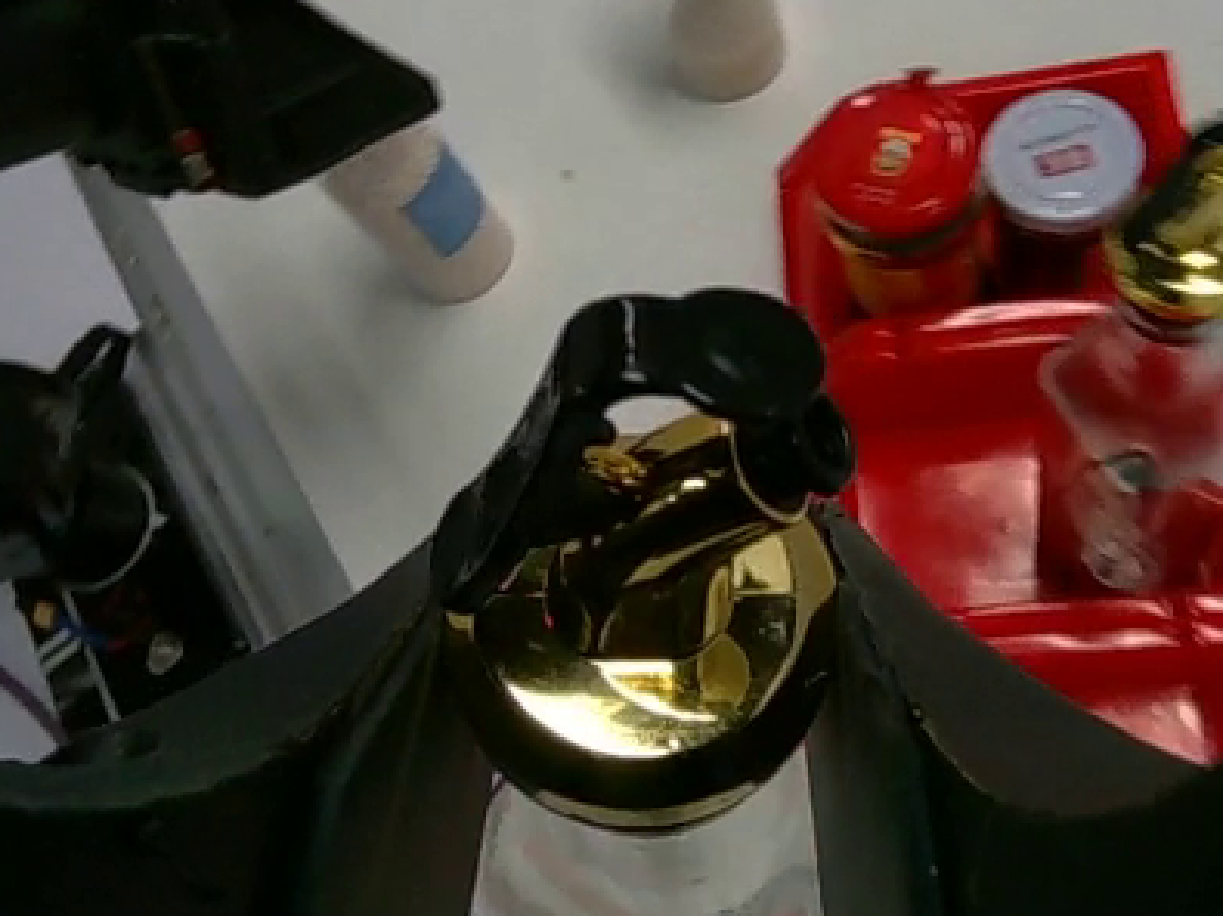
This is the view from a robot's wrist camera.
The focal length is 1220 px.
At full length, the red-lidded jar at (899, 181) measures close to 9 cm.
Width-wise, the red-lidded jar at (899, 181) comes in at 6 cm.
distance from the red-lidded jar at (899, 181) to the red divided plastic bin at (1187, 663) is roughly 20 cm
